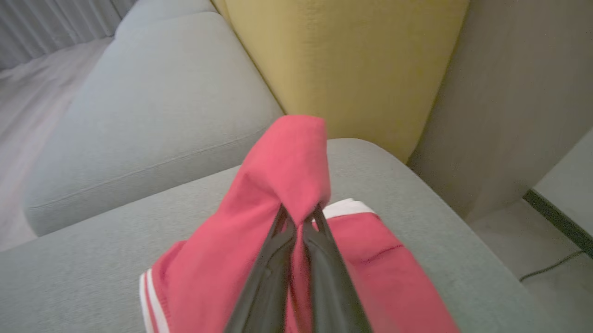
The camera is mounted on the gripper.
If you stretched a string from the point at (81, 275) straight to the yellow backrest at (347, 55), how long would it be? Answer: 45.5 centimeters.
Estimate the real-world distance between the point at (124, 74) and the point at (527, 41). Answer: 97.5 centimeters.
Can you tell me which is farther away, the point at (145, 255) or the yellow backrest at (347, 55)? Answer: The yellow backrest at (347, 55).
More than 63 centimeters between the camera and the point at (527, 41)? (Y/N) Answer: N.
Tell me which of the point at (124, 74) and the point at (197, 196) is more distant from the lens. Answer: The point at (124, 74).
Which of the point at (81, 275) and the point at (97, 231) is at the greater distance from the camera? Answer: The point at (97, 231).
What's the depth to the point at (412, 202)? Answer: 26.9 centimeters.
